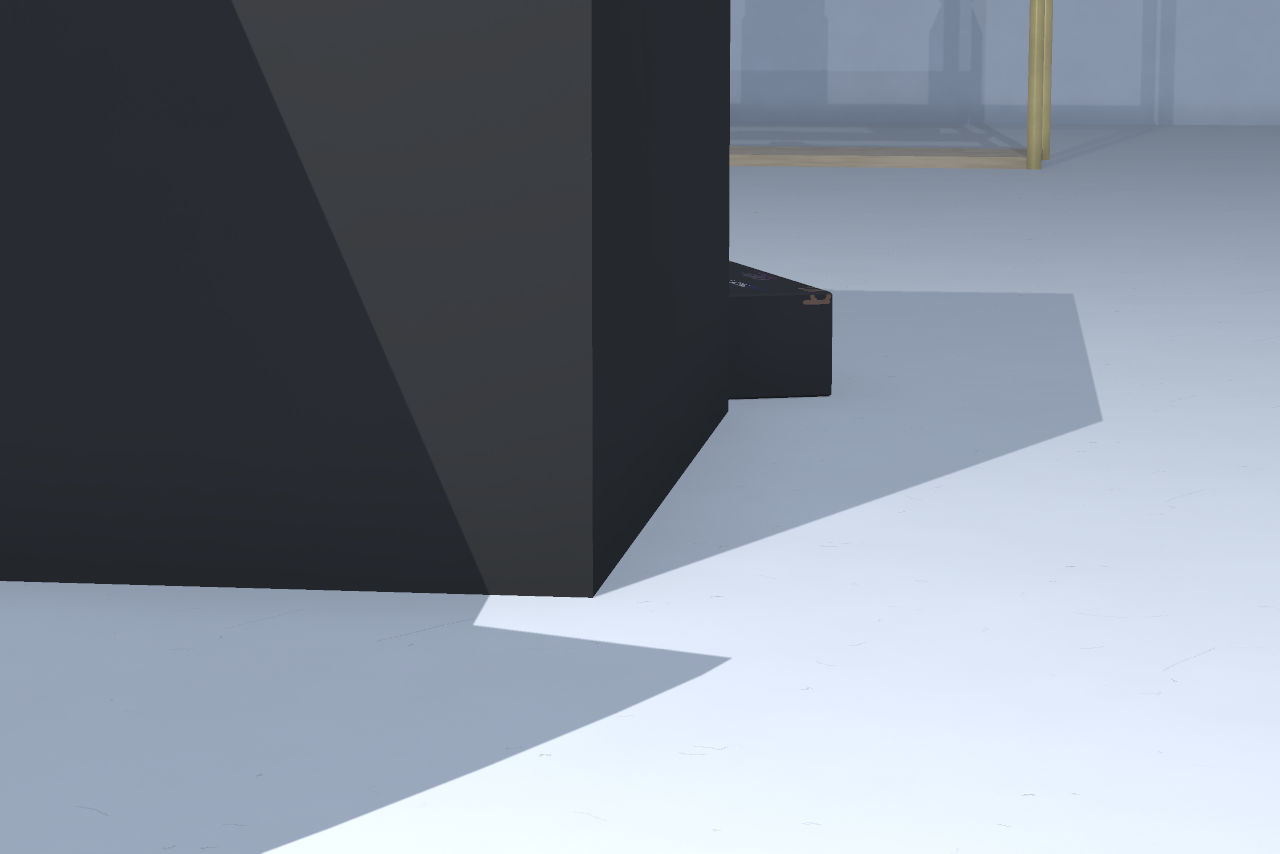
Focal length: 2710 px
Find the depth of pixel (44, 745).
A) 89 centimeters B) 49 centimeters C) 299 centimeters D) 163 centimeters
B) 49 centimeters
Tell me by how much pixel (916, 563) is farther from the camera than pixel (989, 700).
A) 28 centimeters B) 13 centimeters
B) 13 centimeters
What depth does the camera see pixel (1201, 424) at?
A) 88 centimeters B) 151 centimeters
A) 88 centimeters
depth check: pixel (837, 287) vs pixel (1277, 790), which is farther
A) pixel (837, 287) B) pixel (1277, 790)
A) pixel (837, 287)
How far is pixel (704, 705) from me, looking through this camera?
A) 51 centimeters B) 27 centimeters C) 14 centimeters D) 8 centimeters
A) 51 centimeters
